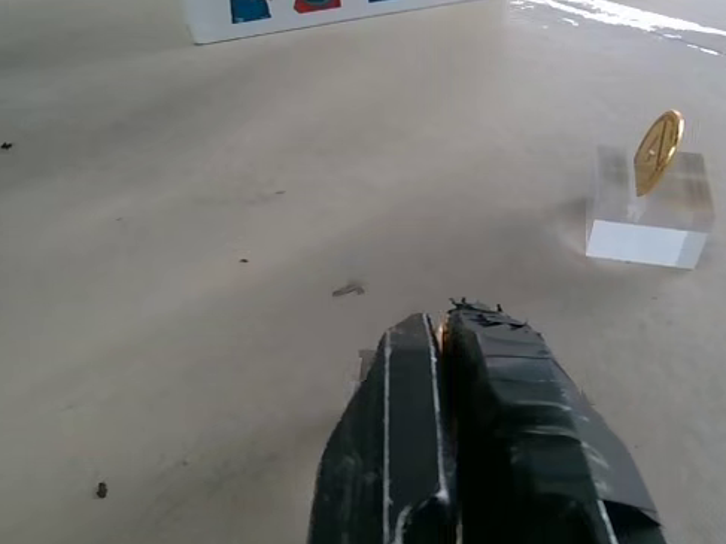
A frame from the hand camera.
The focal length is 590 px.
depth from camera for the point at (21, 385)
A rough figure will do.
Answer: 0.14 meters.
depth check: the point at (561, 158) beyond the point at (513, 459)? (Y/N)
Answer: Y.
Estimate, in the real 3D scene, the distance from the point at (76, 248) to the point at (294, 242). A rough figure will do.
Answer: 0.07 meters.
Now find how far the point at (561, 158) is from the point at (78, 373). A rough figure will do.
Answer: 0.16 meters.
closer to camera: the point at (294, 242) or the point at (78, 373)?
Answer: The point at (78, 373).
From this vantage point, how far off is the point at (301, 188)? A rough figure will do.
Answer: 0.19 meters.
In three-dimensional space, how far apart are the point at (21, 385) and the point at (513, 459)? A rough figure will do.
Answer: 0.13 meters.
